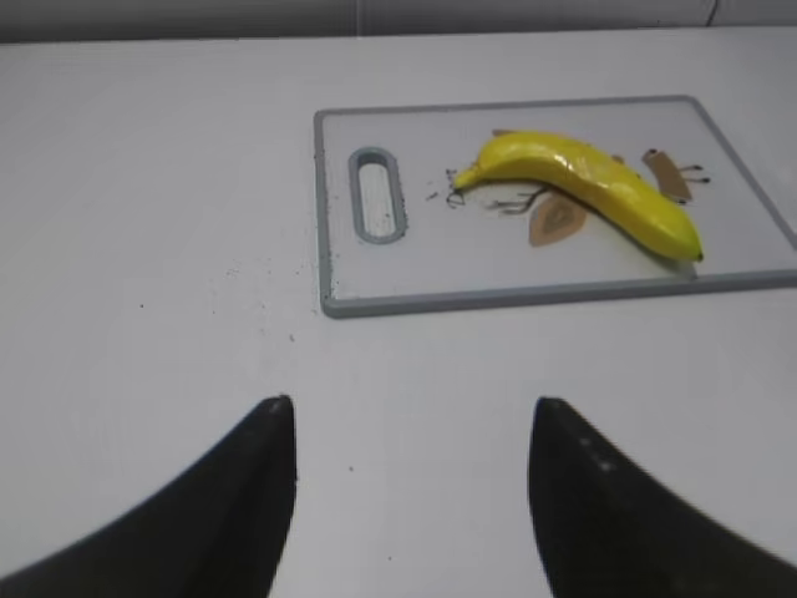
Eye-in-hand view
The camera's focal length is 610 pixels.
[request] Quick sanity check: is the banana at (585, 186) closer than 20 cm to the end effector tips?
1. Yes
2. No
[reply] 2.
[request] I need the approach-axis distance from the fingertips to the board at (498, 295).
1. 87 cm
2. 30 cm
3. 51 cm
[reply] 2.
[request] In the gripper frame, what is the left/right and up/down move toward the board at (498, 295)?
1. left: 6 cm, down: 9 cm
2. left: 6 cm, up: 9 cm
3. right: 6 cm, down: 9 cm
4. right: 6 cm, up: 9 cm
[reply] 3.
